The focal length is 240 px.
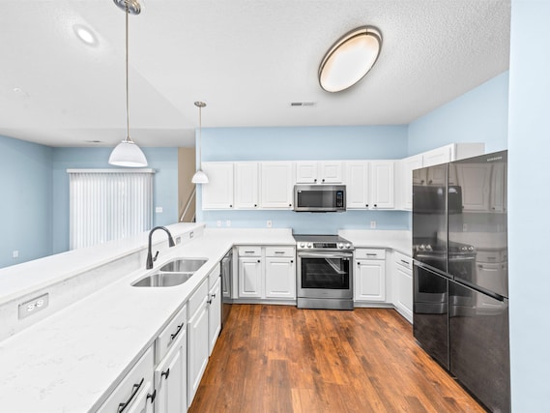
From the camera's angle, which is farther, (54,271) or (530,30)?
(54,271)

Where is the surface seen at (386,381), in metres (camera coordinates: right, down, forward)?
(0.88, 1.40, 2.01)

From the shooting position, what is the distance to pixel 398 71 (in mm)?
2307

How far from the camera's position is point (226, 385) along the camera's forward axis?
6.17 ft

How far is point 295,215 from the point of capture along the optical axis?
3.97 m

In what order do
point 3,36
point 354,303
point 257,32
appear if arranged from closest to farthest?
point 257,32 < point 3,36 < point 354,303

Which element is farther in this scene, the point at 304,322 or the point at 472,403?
the point at 304,322

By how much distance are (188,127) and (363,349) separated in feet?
12.4

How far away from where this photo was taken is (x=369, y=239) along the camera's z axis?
3814mm

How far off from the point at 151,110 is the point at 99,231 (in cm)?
334

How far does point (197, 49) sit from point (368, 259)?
120 inches

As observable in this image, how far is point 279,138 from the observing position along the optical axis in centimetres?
399

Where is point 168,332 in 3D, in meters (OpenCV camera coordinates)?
(-0.53, 0.62, 1.18)

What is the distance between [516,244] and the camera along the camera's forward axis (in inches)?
31.6

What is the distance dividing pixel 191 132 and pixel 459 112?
3.74 metres

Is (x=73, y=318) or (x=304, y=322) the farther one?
(x=304, y=322)

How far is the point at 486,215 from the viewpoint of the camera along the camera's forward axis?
170cm

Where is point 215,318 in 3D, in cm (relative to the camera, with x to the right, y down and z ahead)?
(-56, 104, 223)

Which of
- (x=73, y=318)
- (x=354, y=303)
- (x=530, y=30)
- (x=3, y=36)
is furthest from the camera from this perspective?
(x=354, y=303)

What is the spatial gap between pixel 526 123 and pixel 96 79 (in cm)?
364

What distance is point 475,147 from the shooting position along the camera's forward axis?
2.46m

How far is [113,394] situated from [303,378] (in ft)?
5.45

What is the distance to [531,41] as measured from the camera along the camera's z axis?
2.46 ft
